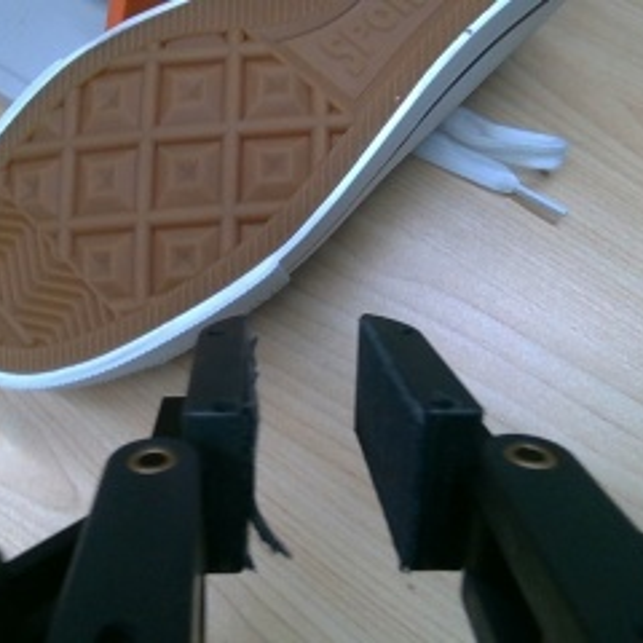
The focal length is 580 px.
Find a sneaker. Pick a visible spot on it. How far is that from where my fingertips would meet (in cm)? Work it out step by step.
Where the fingertips would meet: pixel (302, 355), depth ≈ 11.2 cm
Sneaker: pixel (191, 148), depth ≈ 16.0 cm
Ahead = object depth − fingertip depth = 16.0 − 11.2 = 4.8 cm
Right of the fingertips ≈ -2.7 cm
Down from the fingertips ≈ -5.4 cm
Distance = √(ahead² + right² + down²) = √(4.8² + (-2.7)² + (-5.4)²) = 7.7 cm
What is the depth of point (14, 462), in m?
0.191
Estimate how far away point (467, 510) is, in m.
0.077
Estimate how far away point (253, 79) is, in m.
0.162
